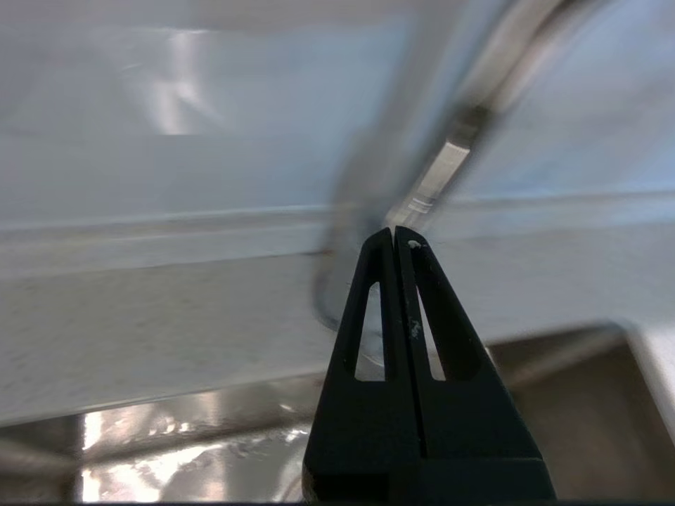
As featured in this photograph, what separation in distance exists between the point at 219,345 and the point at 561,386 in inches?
14.25

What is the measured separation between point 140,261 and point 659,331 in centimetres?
43.3

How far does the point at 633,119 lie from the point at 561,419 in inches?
12.50

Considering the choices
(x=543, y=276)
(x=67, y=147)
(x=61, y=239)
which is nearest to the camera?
(x=67, y=147)

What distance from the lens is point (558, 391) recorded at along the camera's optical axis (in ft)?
1.566

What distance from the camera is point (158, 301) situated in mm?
323

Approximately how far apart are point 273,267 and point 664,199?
0.380 meters

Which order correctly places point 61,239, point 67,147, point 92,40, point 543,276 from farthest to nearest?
point 543,276 > point 61,239 > point 67,147 > point 92,40

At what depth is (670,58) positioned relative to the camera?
26.4 centimetres

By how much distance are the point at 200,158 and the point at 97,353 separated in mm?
146

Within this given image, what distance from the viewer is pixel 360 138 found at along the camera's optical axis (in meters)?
0.278

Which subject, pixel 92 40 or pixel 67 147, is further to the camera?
pixel 67 147

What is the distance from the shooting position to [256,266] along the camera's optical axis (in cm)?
34.7

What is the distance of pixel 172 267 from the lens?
335 mm

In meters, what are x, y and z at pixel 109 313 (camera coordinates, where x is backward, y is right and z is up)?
(-0.314, -0.153, -0.041)

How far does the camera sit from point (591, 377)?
43.1 centimetres

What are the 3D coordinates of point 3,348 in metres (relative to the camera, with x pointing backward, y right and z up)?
(-0.292, -0.208, -0.060)

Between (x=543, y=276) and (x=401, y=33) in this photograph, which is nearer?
(x=401, y=33)

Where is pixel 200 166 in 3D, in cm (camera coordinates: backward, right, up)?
(-27.7, -8.1, 5.1)

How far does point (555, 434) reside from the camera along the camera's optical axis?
48.3 centimetres

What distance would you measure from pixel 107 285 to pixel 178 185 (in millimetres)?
94

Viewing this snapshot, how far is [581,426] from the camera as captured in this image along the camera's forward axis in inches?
17.61

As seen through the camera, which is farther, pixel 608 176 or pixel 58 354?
pixel 608 176
